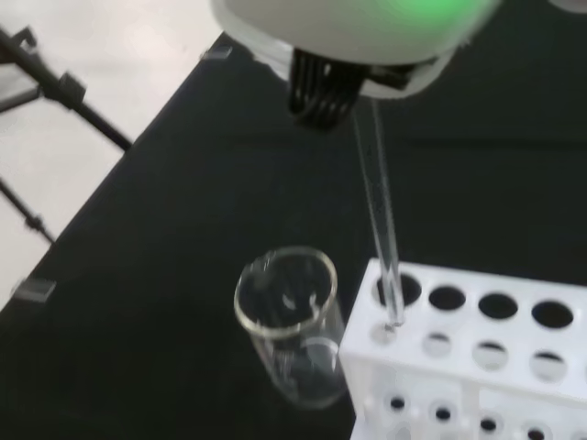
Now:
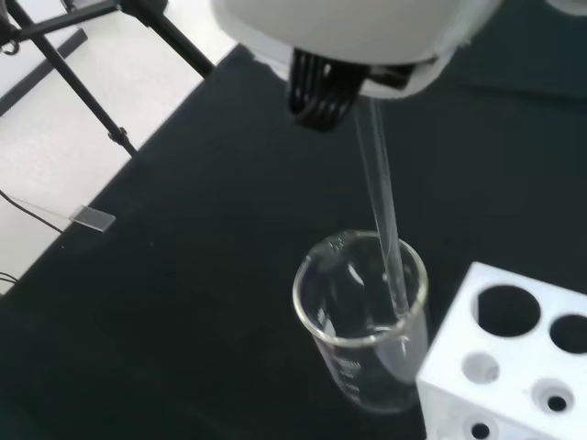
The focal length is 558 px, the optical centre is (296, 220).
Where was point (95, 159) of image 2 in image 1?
[8, 252]
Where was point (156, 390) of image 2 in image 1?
[114, 426]
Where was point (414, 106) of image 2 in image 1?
[315, 159]
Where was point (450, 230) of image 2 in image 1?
[356, 252]
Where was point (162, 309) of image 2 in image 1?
[111, 355]
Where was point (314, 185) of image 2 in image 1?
[238, 231]
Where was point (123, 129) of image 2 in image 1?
[41, 215]
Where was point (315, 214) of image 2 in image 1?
[242, 255]
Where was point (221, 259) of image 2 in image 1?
[162, 304]
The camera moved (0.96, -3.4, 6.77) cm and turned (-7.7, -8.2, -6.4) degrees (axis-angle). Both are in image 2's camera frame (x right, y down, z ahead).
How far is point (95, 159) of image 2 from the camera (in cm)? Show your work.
In image 1: (8, 252)
Lens distortion: small
Without the rotation = (8, 252) rotated by (7.7, 8.2, 6.4) degrees = (104, 151)
Shift in x = 104 - 95 = 9 px, too small to triangulate
Depth by eye ≈ 185.9 cm
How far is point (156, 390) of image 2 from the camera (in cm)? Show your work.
In image 1: (114, 426)
Lens distortion: small
Without the rotation = (114, 426) rotated by (7.7, 8.2, 6.4) degrees = (188, 323)
Shift in y = 323 - 390 = -67 px
Pixels from centre = 323 - 220 = 103 px
Depth = (focal length · move down - pixels from centre · move ahead) / shift = (558 · (-3.4) - 103 · 6.77) / (-67) = (-1897.2 - 697.31) / (-67) = -2594.51 / (-67) = 38.7 cm
